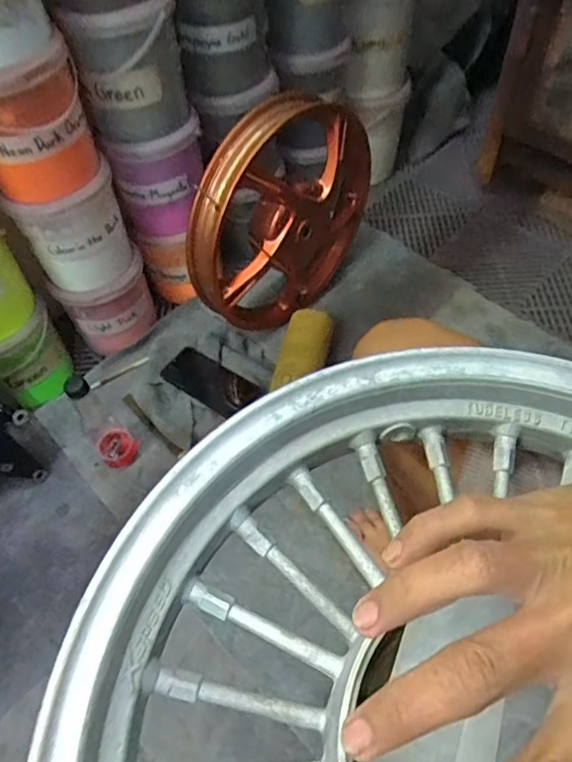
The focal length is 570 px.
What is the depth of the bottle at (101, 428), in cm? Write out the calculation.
Opposite edges: (65, 383), (133, 463)
True size ≈ 15.7 cm
Size in pixels = √((133 − 65)² + (463 − 383)²) = 105 px
Distance from the camera = focal length × true size / size in pixels = 570 × 15.7 / 105 = 85.2 cm
